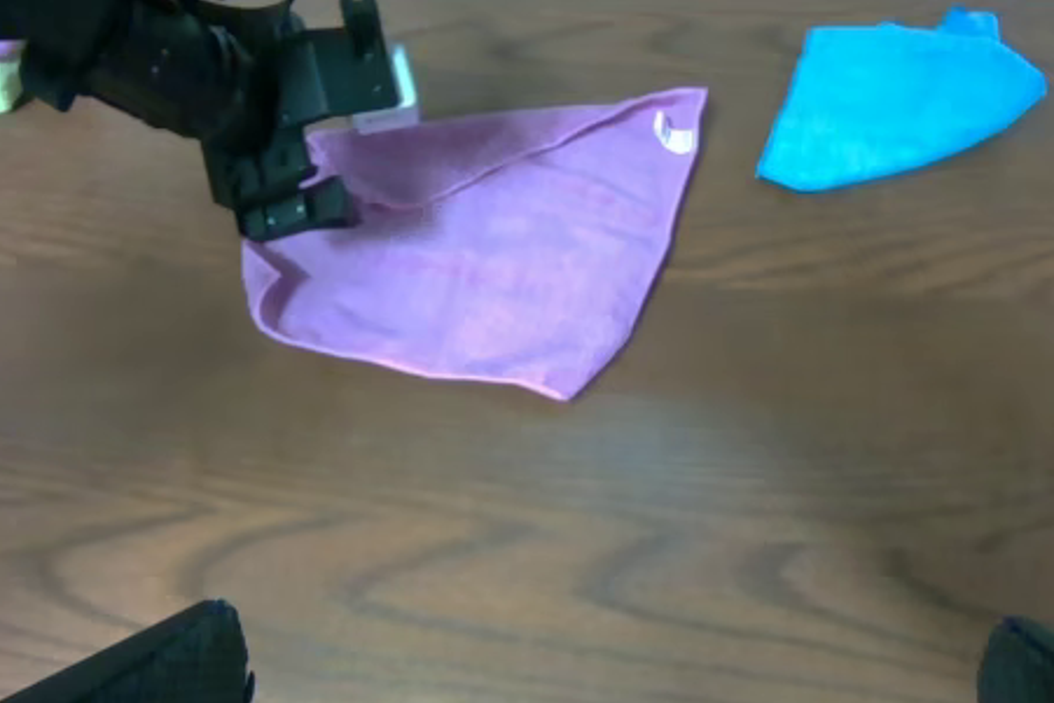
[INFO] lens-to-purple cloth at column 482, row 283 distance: 52.6 cm
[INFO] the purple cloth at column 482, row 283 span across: 29.8 cm
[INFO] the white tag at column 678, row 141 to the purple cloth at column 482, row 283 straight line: 19.1 cm
